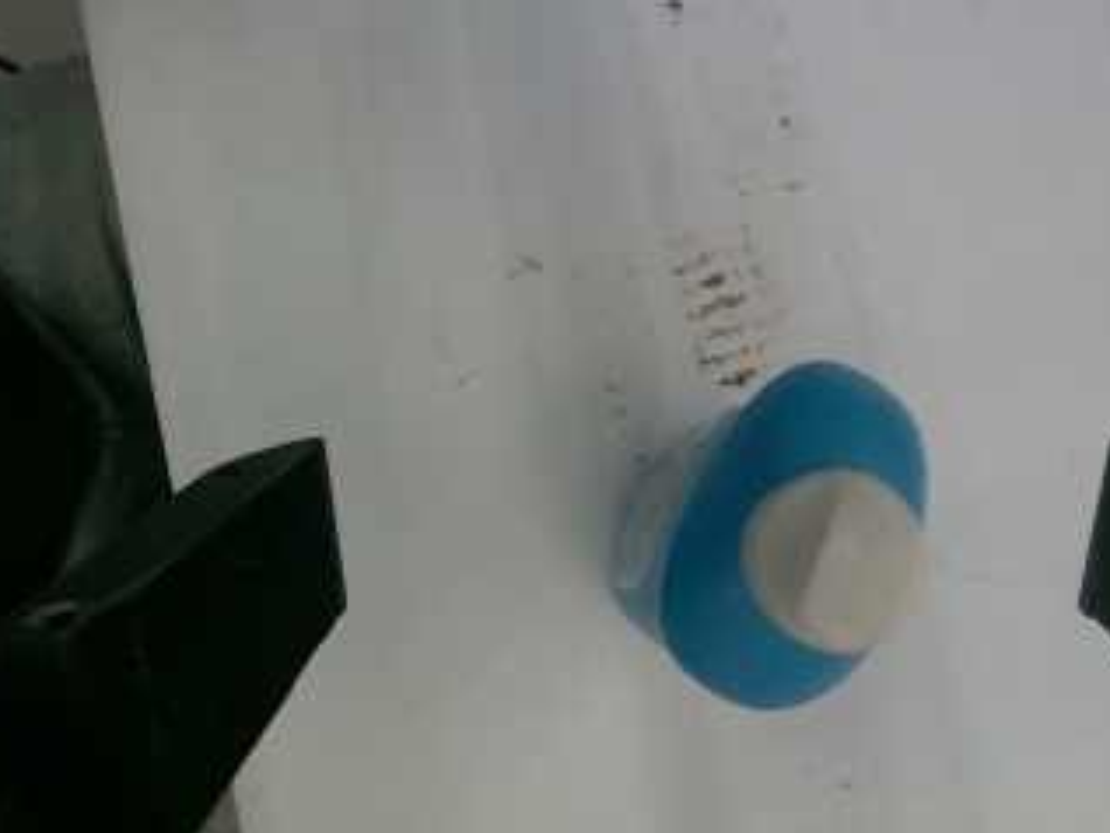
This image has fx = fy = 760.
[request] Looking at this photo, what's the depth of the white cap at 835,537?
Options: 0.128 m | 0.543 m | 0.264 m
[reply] 0.128 m
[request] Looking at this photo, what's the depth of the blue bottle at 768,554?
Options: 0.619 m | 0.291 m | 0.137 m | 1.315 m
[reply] 0.137 m
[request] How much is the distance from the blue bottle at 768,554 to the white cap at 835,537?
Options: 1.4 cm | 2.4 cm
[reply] 1.4 cm
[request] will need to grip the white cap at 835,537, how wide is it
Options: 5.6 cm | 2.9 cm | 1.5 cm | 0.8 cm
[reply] 2.9 cm
